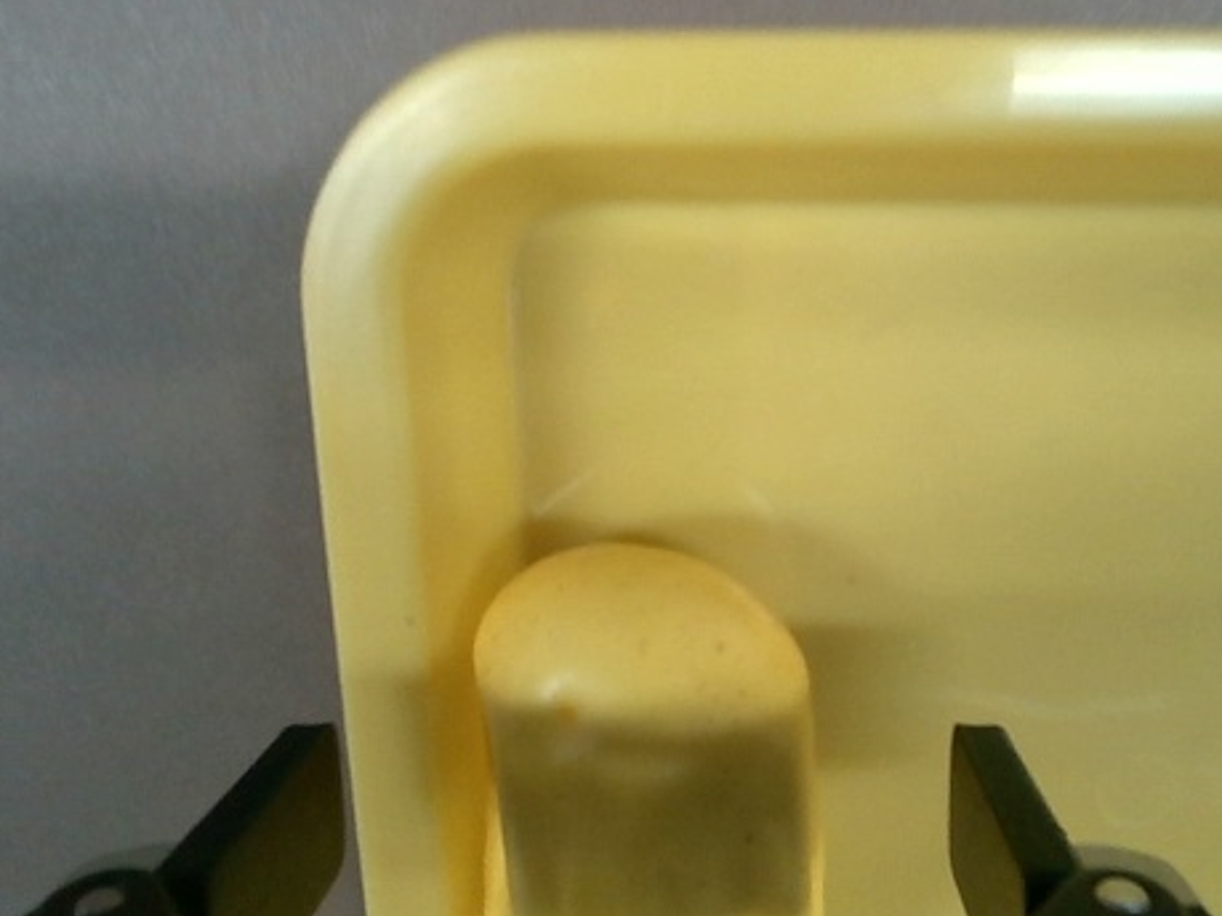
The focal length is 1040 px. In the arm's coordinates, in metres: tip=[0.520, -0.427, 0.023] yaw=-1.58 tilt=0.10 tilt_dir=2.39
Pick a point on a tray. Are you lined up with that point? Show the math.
Tray: pixel (1098, 376)
Going straight down, the gripper lands at: (648, 792)
Gap right in the image ≈ 0.074 m
Gap up in the image ≈ 0.064 m
Image right, in the arm's axes = (cos(yaw), sin(yaw)) = (cos(-1.58), sin(-1.58)) = (-0.009, -1.000)
Image up, in the arm's axes = (-sin(yaw), cos(yaw)) = (1.000, -0.009)
Move = gap right * image right + gap up * image up = 0.074 * (-0.009, -1.000) + 0.064 * (1.000, -0.009) = (0.063, -0.075) m
New position = tip + move = (0.520, -0.427) + (0.063, -0.075) = (0.583, -0.502) m
Length of the move = sqrt(0.063^2 + (-0.075)^2) = 0.098 m
Lined up (within 0.02 m)? 0.098 >= 0.02, so no
